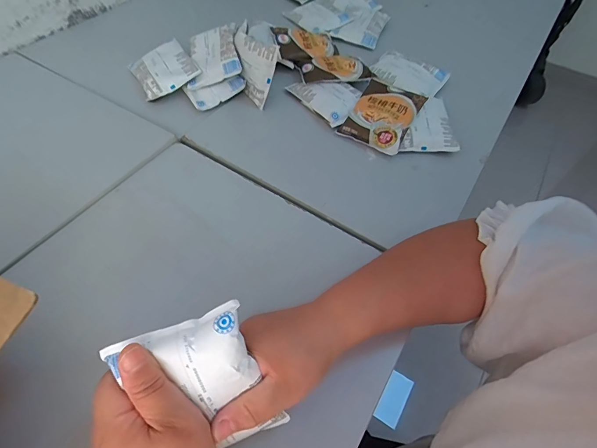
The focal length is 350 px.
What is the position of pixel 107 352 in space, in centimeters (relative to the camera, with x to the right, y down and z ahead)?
(-13.3, 8.9, 24.2)

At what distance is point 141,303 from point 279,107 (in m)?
0.371

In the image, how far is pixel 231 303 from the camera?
0.255 meters

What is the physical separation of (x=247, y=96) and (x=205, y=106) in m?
0.072

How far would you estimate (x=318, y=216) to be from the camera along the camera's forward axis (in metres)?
0.453

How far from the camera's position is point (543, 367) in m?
0.253

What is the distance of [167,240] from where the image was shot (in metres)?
0.418

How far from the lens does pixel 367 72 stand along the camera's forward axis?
1.987 ft

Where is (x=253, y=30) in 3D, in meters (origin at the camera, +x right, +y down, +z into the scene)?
(-0.083, -0.353, 0.637)

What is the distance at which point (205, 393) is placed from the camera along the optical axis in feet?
0.803

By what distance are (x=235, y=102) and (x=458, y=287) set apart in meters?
0.447

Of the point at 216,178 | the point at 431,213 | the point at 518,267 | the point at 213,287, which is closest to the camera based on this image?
the point at 518,267

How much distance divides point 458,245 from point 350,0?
659 millimetres

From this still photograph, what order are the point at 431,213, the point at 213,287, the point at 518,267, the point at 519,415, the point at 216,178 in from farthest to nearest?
1. the point at 431,213
2. the point at 216,178
3. the point at 213,287
4. the point at 518,267
5. the point at 519,415

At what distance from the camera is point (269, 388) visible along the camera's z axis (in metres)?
0.260

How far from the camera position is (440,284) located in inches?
12.85

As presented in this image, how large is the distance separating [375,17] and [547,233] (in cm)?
60.6

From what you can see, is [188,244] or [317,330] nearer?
[317,330]

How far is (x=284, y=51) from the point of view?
640 millimetres

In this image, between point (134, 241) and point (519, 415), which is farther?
point (134, 241)

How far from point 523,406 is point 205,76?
57.9 cm

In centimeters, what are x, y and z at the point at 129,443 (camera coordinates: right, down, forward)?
(-10.4, 13.5, 21.5)

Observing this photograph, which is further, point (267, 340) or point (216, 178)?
point (216, 178)
